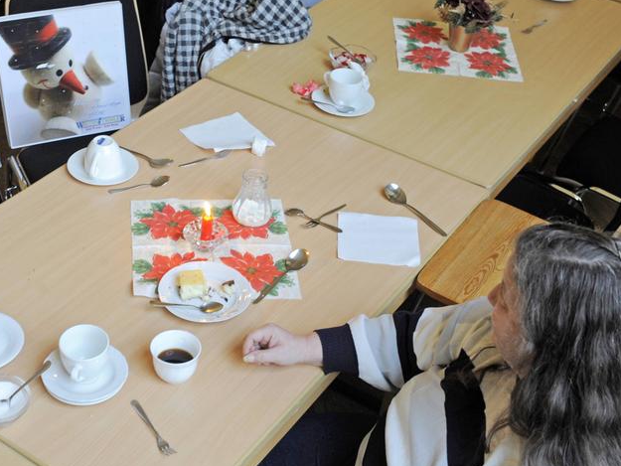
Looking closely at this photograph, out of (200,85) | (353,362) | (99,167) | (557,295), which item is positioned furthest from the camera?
(200,85)

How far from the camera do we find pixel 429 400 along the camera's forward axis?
138cm

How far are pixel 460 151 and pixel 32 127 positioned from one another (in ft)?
3.74

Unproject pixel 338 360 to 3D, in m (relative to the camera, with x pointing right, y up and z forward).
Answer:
(0.05, -0.23, 1.48)

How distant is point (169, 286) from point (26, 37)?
0.86m

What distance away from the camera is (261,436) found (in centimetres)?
135

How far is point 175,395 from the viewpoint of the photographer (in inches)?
54.7

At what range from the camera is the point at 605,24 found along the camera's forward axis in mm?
2749

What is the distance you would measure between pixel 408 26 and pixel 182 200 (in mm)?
1175

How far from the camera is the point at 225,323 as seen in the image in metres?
1.54

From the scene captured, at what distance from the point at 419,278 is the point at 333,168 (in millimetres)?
382

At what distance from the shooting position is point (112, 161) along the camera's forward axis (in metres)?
1.81

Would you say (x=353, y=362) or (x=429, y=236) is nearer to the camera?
(x=353, y=362)

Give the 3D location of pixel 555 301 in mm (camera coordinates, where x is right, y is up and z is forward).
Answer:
(330, -92, 1095)

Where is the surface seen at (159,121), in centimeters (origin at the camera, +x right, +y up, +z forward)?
(-38, 28, 205)

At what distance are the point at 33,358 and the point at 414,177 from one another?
99 cm

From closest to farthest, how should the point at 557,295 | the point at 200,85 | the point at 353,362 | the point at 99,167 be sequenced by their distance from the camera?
the point at 557,295 → the point at 353,362 → the point at 99,167 → the point at 200,85

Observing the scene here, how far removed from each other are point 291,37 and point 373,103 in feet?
1.37

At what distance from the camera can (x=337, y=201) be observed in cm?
187

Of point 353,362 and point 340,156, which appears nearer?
point 353,362

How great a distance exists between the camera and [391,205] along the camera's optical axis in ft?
6.17

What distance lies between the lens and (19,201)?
1760 millimetres

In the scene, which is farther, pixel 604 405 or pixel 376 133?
pixel 376 133
